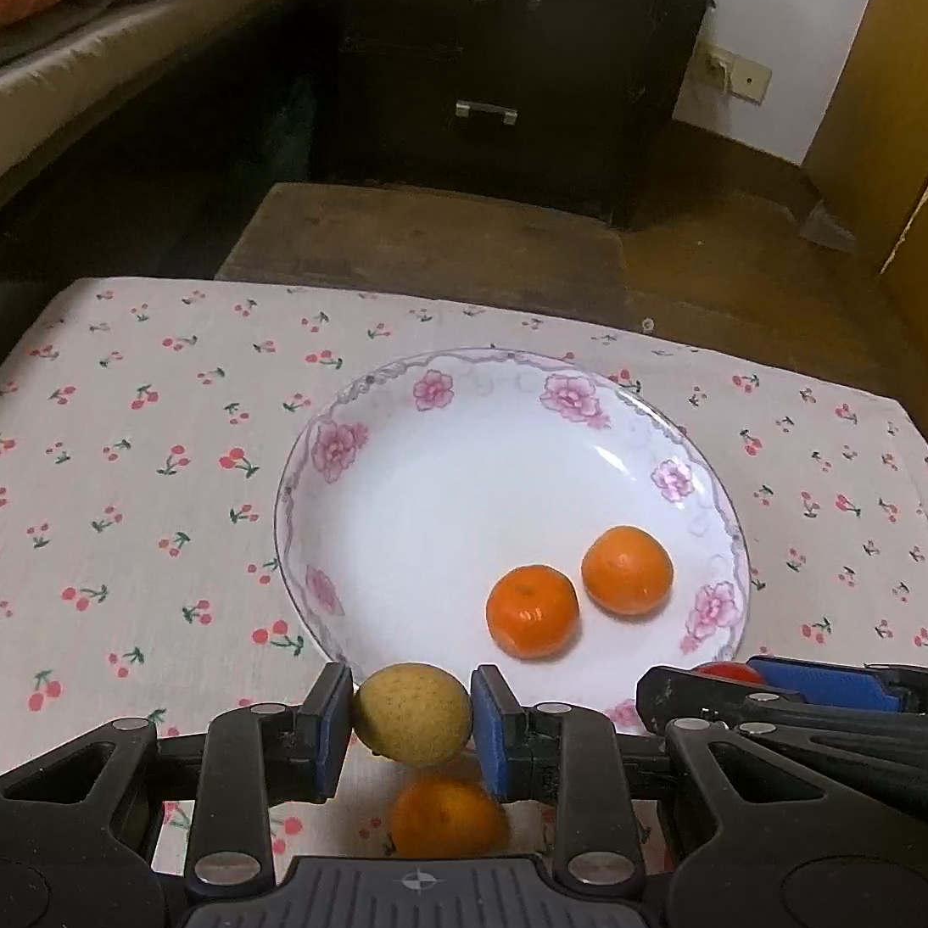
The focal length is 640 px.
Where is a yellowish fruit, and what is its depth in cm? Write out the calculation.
Location: (412, 713)
Edge pixels: (411, 663), (411, 765)
Apparent size = 765 - 663 = 102 px
Real size: about 2.5 cm
Depth = focal length * real size / apparent size = 640 * 2.5 / 102 = 15.7 cm
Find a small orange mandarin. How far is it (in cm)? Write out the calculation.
Location: (530, 606)
Edge pixels: (525, 566), (538, 657)
Apparent size = sqrt((538 - 525)^2 + (657 - 566)^2) = 92 px
Real size: about 3.3 cm
Depth = focal length * real size / apparent size = 640 * 3.3 / 92 = 23.0 cm
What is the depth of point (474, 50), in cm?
70.9
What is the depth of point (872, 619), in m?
0.258
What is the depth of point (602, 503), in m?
0.271
